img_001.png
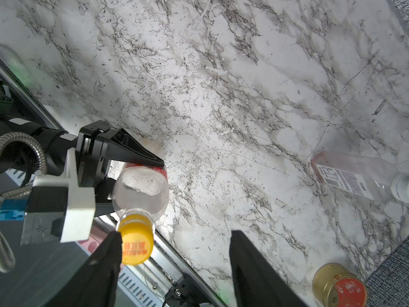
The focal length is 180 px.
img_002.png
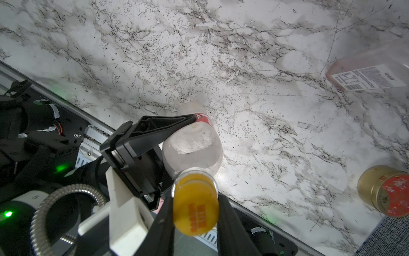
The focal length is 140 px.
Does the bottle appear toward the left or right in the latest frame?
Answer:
Right.
